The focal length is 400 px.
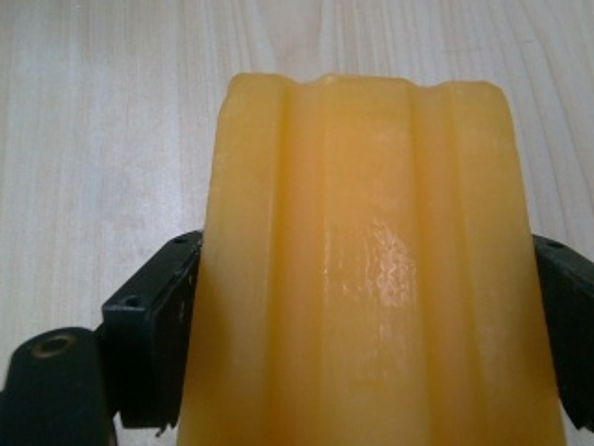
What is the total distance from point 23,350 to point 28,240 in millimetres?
149

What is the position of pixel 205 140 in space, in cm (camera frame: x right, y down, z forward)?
(-4.3, -3.9, 19.3)

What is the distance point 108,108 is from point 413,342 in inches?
7.36

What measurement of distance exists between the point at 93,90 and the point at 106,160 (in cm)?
3.9

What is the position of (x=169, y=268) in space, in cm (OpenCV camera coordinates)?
(-2.3, 0.8, 7.6)

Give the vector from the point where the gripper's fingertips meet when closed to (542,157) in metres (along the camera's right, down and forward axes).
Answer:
(0.099, -0.037, 0.068)

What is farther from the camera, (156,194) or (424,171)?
(156,194)

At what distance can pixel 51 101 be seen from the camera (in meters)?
0.203

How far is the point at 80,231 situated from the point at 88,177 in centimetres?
2.6

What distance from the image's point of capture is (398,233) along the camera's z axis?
7.8 centimetres

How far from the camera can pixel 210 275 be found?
7.8cm

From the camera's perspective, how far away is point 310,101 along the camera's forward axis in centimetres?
8.9

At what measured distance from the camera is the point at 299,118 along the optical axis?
0.289 ft

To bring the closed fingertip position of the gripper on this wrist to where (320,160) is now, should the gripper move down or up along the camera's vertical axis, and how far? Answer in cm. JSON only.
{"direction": "up", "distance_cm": 1.9}

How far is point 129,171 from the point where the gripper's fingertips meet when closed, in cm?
12.7

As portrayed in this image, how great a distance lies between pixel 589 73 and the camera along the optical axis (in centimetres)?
18.8

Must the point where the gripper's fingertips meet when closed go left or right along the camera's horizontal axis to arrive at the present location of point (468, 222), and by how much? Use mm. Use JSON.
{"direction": "right", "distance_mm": 18}

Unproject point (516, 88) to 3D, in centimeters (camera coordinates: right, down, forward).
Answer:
(10.7, -6.5, 18.8)

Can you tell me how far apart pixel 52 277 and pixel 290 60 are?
5.84 inches

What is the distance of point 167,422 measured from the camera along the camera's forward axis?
0.236ft

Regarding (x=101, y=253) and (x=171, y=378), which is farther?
(x=101, y=253)

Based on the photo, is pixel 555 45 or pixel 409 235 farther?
pixel 555 45

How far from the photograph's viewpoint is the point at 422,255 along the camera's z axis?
0.076 metres

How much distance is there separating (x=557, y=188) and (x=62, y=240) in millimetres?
226

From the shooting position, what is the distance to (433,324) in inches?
2.86
